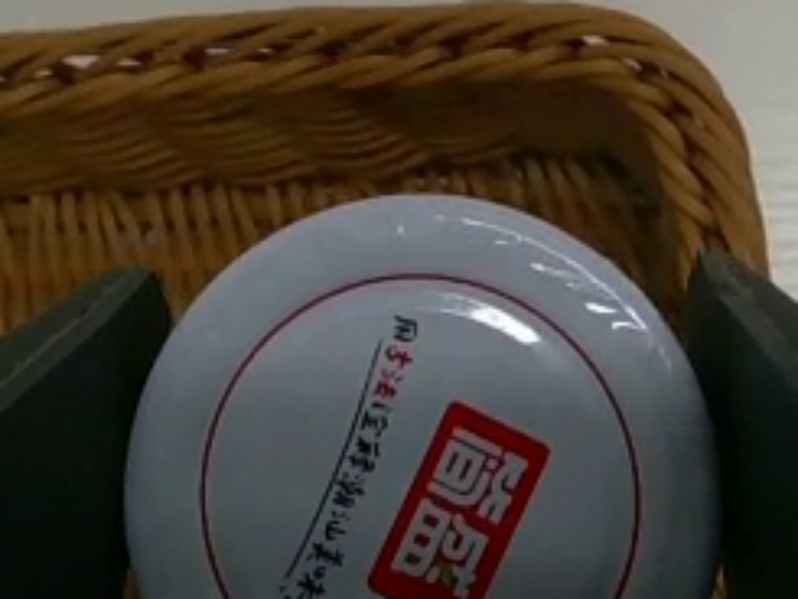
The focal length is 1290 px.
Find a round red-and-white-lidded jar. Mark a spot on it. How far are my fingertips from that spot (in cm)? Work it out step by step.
Where the fingertips would meet: pixel (425, 291), depth ≈ 14.9 cm
Round red-and-white-lidded jar: pixel (425, 499), depth ≈ 12.7 cm
Forward = object depth - fingertip depth = 12.7 - 14.9 = -2.2 cm
Right of the fingertips ≈ 0.1 cm
Down from the fingertips ≈ 1.8 cm
Total distance = sqrt(forward^2 + right^2 + down^2) = sqrt((-2.2)^2 + 0.1^2 + 1.8^2) = 2.8 cm
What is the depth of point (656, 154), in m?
0.237
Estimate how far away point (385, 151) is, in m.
0.285
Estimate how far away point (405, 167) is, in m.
0.294
